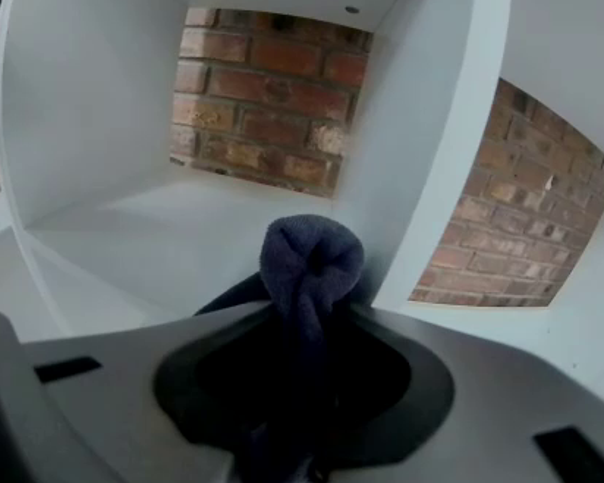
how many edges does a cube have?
a cube has 12 edges.

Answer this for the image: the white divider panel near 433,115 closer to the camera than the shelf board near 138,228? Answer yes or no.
Yes.

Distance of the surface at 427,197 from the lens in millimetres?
69

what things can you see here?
a dark cloth, a gripper, white shelves and a brick wall.

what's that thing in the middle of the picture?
a dark folded cloth

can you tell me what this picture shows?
a gripper holds a dark bluish cloth in front of a white shelving unit, with a brick wall visible through the openings.

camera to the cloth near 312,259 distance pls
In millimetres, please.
101

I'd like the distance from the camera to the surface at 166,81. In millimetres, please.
217

